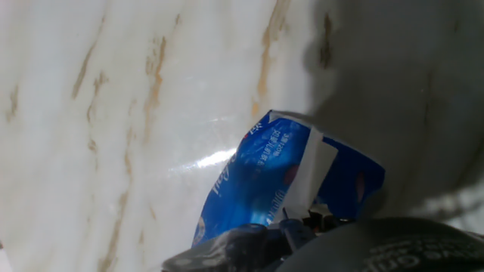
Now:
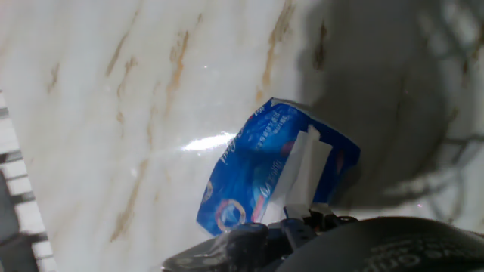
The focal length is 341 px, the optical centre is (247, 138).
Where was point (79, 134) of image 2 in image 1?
[47, 169]
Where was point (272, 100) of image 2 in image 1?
[270, 113]
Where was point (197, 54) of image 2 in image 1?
[177, 64]
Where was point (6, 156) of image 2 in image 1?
out of view
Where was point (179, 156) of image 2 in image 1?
[164, 187]
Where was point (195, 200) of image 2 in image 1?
[187, 238]
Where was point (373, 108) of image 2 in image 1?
[396, 114]
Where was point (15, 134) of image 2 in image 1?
out of view
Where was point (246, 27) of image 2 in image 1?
[233, 27]
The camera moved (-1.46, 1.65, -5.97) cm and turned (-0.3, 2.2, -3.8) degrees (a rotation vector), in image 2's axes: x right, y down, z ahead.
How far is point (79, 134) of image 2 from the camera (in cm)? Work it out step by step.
Match in image 1: (47, 169)
Lens distortion: small
Corrected for the turn = (47, 169) rotated by (0.3, -2.2, 3.8) degrees = (27, 154)
Parallax in x = 27 - 79 = -52 px
Pixels from centre = 27 - 247 = -220 px
Depth = (focal length × move right - pixels from centre × move ahead) / parallax = (341 × (-1.46) - (-220) × (-5.97)) / (-52) = (-497.86 - 1313.4) / (-52) = -1811.26 / (-52) = 34.8 cm
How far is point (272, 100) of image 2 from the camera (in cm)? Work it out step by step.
Match in image 1: (270, 113)
Lens distortion: small
Corrected for the turn = (270, 113) rotated by (0.3, -2.2, 3.8) degrees = (259, 112)
Parallax in x = 259 - 272 = -13 px
Pixels from centre = 259 - 247 = 12 px
Depth = (focal length × move right - pixels from centre × move ahead) / parallax = (341 × (-1.46) - 12 × (-5.97)) / (-13) = (-497.86 - (-71.64)) / (-13) = -426.22 / (-13) = 32.8 cm
